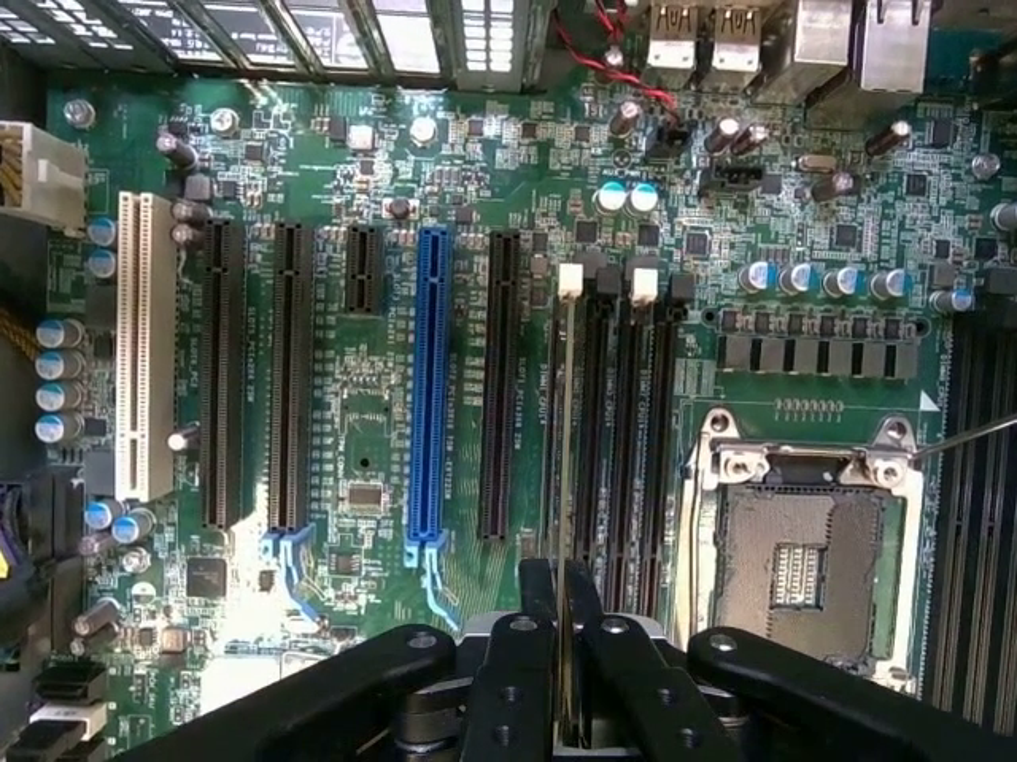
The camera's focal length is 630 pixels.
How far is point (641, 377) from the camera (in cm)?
18.8
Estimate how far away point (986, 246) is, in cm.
18.9
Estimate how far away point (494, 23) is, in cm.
14.5
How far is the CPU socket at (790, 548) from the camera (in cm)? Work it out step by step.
Physical size ≈ 7.8 cm
Opposite edges: (676, 543), (919, 554)
Size in pixels = √((919 − 676)² + (554 − 543)²) = 243 px
Distance = focal length × physical size / size in pixels = 630 × 7.8 / 243 = 20.2 cm
